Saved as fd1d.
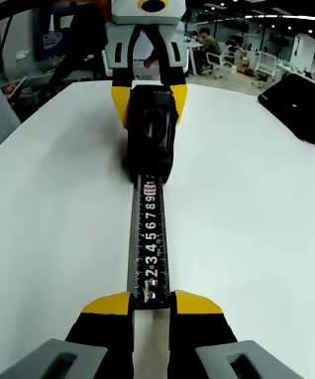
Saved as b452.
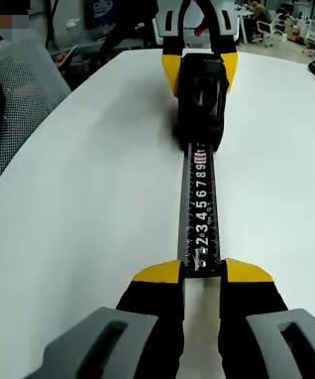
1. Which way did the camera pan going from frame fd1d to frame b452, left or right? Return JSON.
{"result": "left"}
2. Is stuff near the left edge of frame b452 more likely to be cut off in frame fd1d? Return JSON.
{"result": "yes"}
